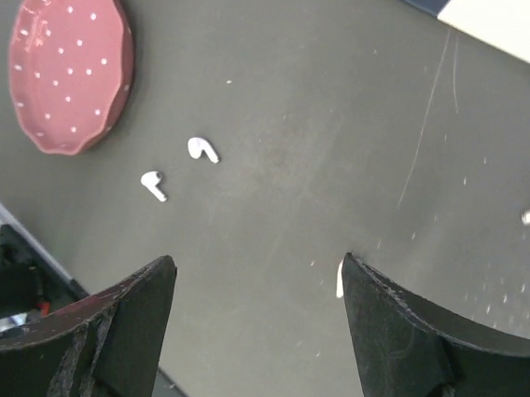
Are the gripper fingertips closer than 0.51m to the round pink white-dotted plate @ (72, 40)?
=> Yes
